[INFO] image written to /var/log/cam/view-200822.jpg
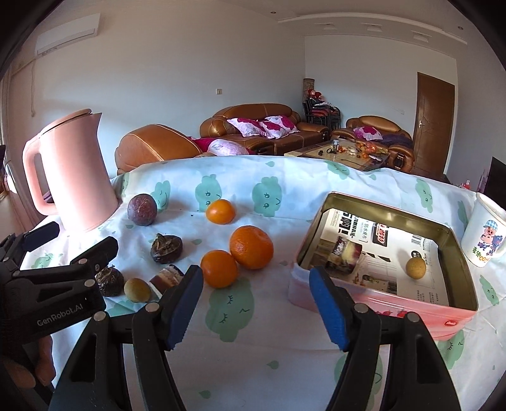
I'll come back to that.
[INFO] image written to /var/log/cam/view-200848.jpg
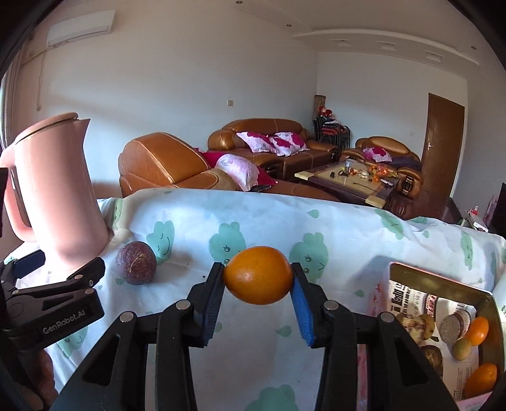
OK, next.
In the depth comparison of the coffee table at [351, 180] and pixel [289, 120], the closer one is the coffee table at [351, 180].
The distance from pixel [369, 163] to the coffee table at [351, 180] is 1.61 m.
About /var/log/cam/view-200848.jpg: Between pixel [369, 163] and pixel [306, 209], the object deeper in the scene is pixel [369, 163].
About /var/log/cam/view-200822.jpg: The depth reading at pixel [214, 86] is 2.29 m.
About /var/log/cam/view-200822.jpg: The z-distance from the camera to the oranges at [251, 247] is 0.18 m.
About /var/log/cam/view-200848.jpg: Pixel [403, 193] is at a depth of 2.46 m.
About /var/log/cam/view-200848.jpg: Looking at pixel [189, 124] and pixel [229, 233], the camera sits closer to pixel [229, 233].
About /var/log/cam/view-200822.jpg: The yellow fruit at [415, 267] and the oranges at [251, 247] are 0.19 m apart.
